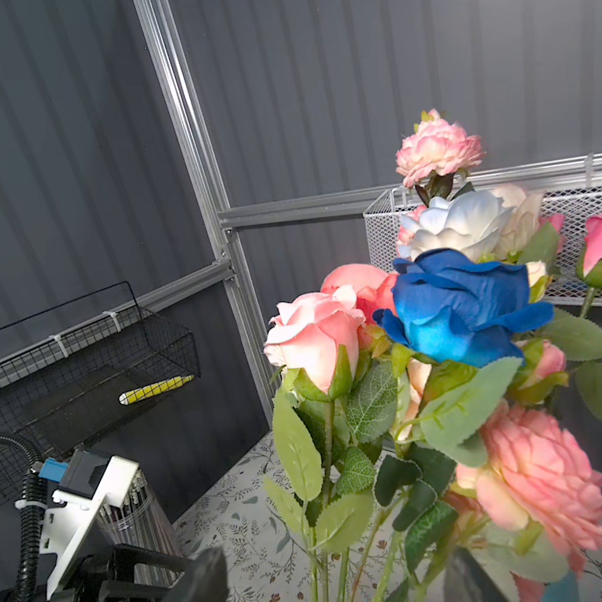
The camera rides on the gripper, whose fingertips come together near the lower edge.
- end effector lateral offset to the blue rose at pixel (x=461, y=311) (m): 0.05 right
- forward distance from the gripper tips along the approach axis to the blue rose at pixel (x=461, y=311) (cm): 9
